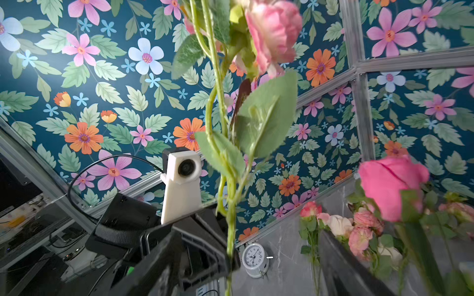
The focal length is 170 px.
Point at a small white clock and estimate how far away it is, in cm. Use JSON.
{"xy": [255, 257], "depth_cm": 55.3}
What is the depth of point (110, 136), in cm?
48.6
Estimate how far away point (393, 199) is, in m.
0.145
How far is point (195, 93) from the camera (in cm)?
50.9
